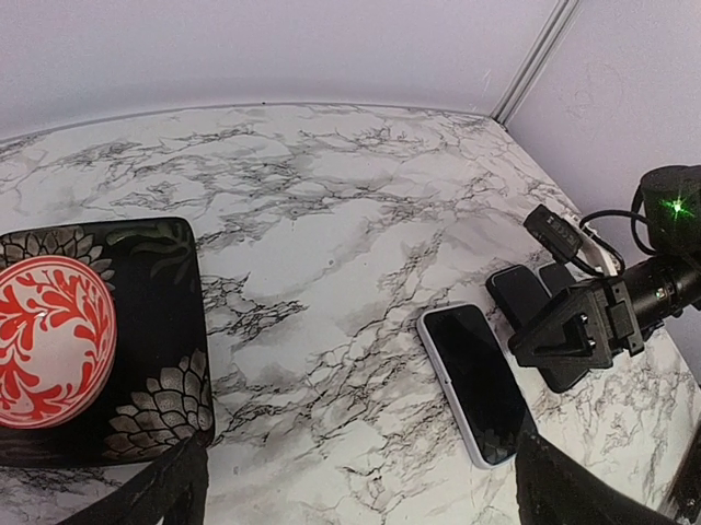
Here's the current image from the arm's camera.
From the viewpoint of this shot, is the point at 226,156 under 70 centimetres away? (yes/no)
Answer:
Yes.
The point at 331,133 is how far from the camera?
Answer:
47.6 centimetres.
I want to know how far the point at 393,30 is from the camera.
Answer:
49.3 centimetres.
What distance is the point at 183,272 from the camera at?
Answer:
26.6 centimetres.
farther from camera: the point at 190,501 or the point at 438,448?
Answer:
The point at 438,448.
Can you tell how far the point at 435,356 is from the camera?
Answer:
30.2 centimetres.
